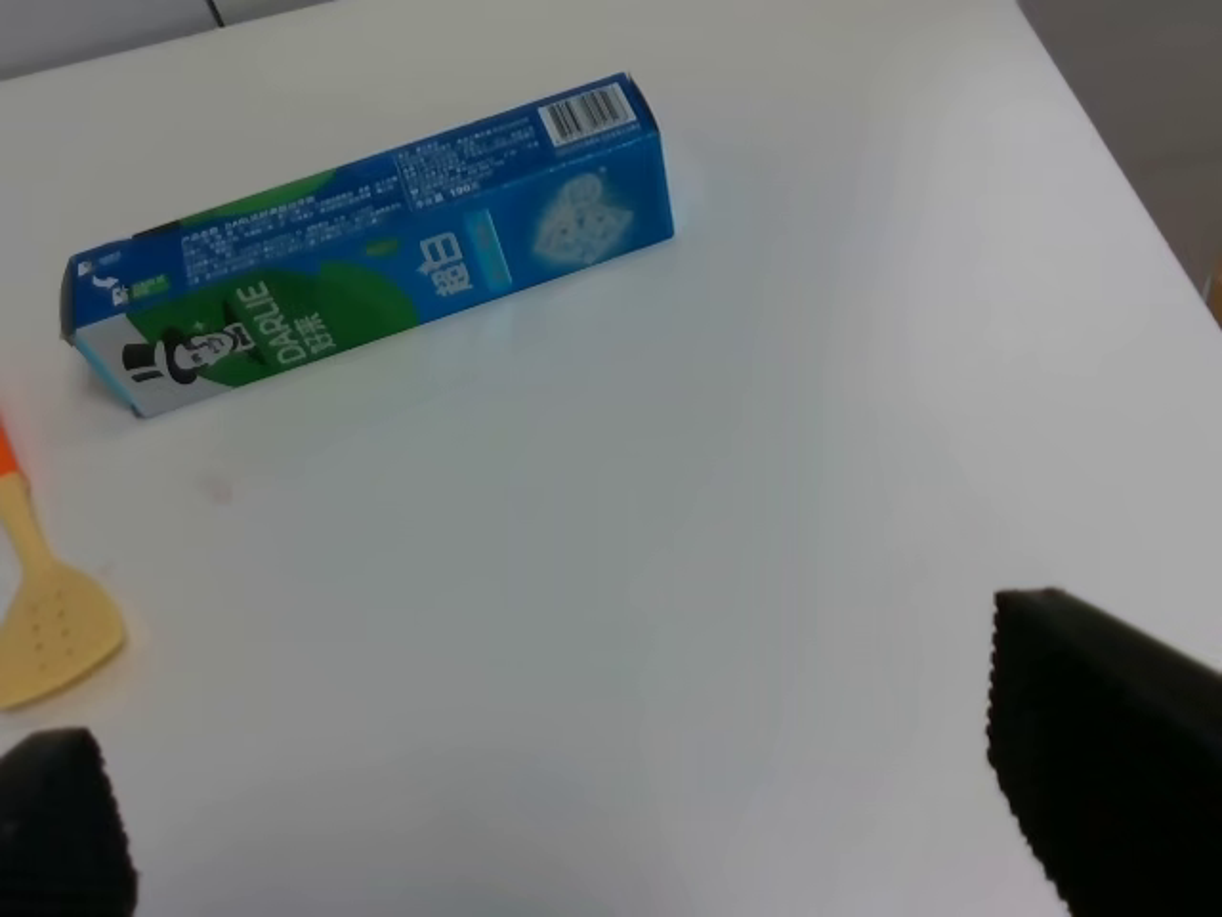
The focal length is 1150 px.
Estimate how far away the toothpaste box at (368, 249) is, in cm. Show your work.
Actual size ≈ 22.6 cm
Edges: (76, 347), (661, 151)
Size in pixels = √((661 − 76)² + (347 − 151)²) = 617 px
Distance = focal length × actual size ÷ size in pixels = 1150 × 22.6 ÷ 617 = 42.1 cm
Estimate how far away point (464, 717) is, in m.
0.36
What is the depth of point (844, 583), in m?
0.37
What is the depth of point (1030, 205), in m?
0.47
